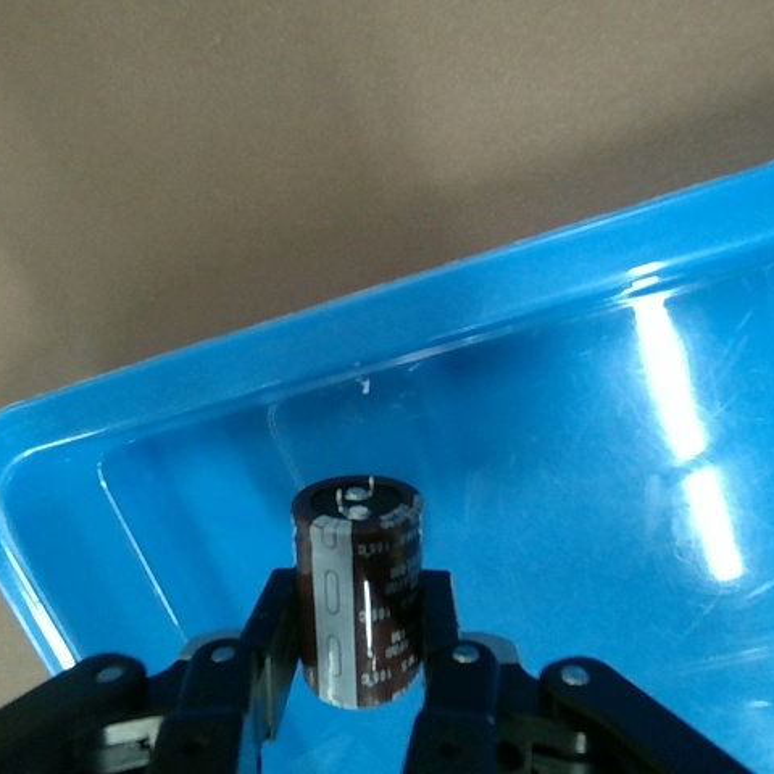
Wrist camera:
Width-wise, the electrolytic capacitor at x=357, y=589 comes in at 1.0 in.
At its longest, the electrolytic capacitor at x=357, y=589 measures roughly 2.0 in.
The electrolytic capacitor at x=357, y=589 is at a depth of 5.1 in.
